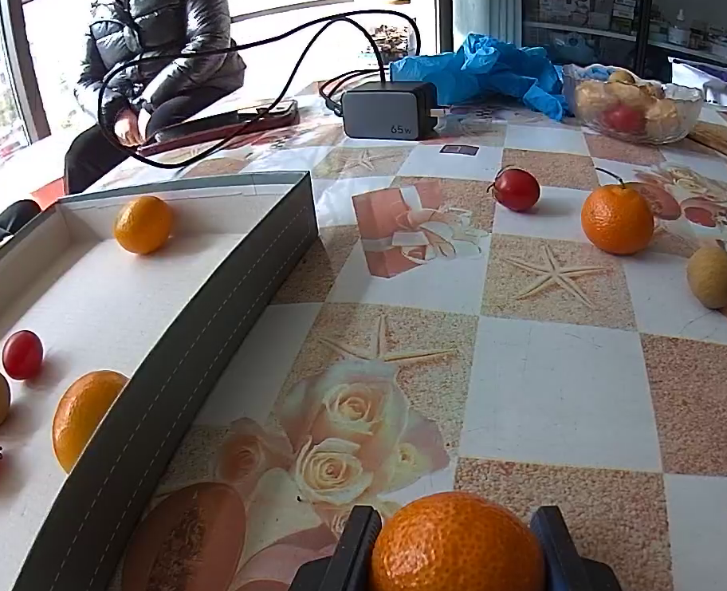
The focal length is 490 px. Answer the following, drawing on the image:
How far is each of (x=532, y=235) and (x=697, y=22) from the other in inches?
72.89

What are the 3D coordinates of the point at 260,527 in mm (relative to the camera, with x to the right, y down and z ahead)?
(-31, 62, 124)

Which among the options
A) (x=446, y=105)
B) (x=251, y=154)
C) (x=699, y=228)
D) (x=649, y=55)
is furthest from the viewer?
(x=649, y=55)

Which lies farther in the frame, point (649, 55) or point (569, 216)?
point (649, 55)

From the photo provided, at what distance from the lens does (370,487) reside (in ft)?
0.427

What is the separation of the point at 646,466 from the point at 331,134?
351 millimetres

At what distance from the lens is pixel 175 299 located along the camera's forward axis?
22.2cm

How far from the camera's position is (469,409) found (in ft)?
0.486

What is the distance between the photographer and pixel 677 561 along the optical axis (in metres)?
0.094

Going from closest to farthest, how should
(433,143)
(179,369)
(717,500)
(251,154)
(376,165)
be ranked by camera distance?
(717,500) < (179,369) < (376,165) < (433,143) < (251,154)

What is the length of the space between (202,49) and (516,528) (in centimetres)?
142.6

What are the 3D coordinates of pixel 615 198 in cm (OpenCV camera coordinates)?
(11.1, -4.9, 20.1)

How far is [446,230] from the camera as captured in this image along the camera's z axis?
0.240 m

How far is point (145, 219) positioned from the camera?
25.3 cm

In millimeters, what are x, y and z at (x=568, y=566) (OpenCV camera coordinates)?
(38, 50, 76)

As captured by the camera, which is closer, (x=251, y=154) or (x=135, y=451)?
(x=135, y=451)

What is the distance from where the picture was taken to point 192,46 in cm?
118.9

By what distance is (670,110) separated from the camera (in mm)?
312

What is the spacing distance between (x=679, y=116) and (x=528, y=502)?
34.6cm

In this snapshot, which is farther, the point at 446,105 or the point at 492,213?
the point at 446,105

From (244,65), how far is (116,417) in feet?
4.957

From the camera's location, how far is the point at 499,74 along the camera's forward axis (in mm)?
413

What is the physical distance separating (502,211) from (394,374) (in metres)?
0.131
